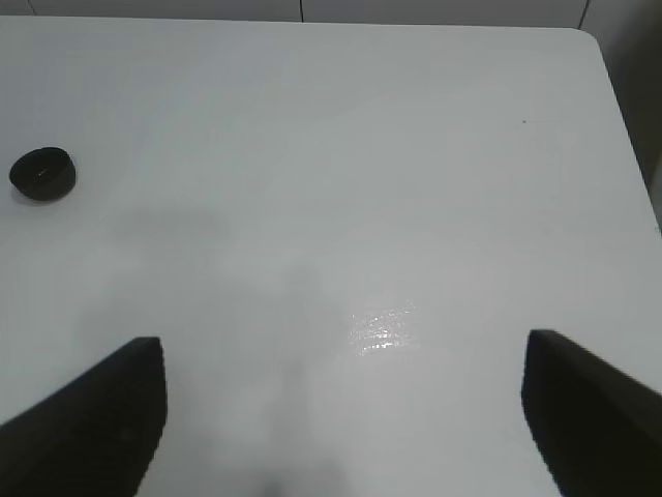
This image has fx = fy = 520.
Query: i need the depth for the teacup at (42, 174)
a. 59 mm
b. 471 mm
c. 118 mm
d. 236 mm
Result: b
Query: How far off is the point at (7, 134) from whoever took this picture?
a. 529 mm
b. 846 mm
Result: a
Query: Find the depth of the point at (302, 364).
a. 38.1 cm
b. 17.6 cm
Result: a
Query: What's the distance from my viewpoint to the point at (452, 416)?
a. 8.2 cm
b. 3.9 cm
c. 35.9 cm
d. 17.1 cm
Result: c
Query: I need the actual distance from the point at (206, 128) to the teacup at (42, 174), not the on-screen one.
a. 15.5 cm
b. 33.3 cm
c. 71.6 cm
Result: a
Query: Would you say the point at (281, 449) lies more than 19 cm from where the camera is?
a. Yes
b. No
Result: a
